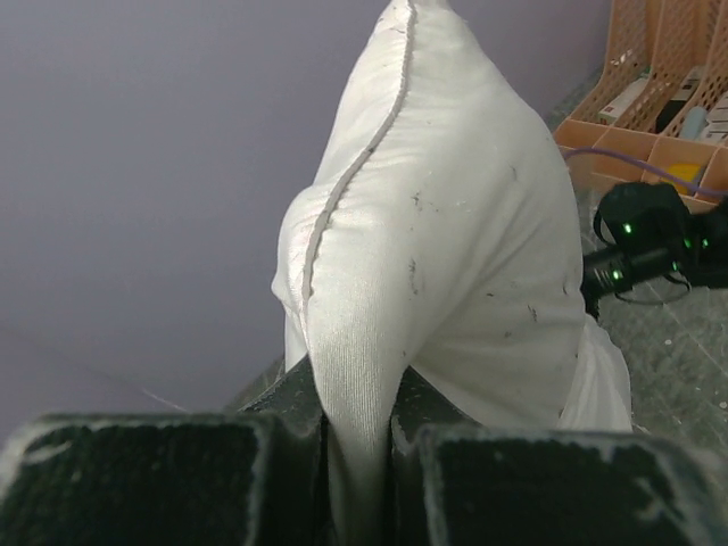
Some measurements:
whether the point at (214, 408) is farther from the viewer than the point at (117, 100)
Yes.
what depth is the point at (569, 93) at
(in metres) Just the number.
0.956
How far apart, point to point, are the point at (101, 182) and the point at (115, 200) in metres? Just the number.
0.030
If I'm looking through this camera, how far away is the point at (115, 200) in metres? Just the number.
0.617
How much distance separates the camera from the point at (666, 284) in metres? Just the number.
0.636
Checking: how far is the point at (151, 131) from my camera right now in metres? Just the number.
0.596
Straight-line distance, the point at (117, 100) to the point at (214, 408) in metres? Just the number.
0.601
